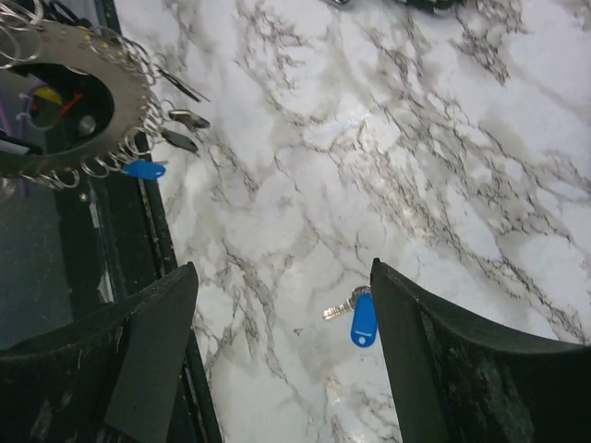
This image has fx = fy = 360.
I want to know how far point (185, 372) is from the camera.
Estimated at 14.8 inches.
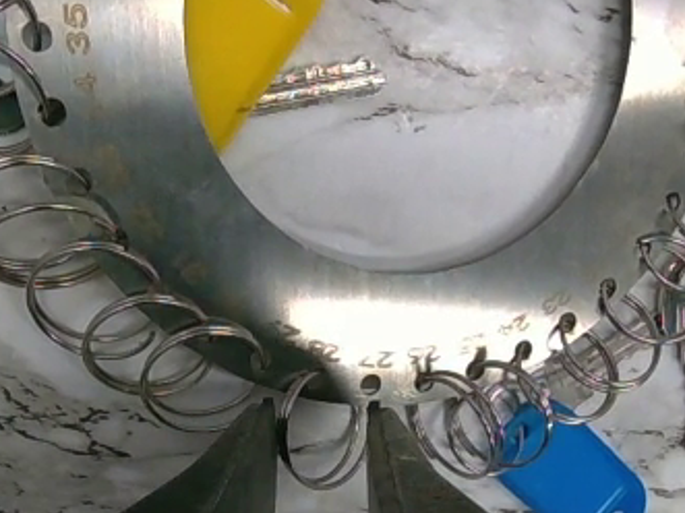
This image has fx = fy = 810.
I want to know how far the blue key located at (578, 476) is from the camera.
Estimated at 6.9 inches.
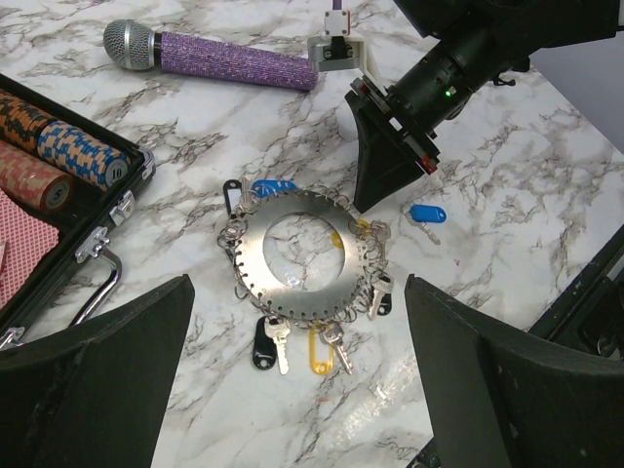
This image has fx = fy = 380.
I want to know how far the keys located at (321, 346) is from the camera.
Estimated at 14.2 inches.
